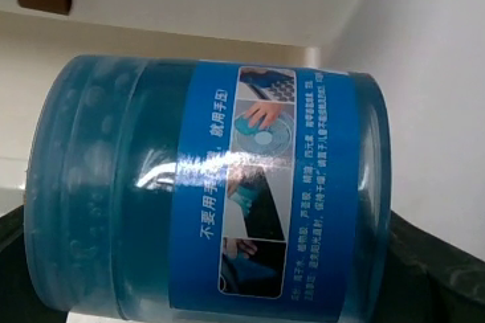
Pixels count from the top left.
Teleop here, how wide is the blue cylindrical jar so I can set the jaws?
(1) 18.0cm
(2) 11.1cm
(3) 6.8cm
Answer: (3) 6.8cm
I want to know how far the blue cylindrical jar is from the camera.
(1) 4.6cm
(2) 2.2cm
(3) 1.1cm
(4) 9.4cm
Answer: (4) 9.4cm
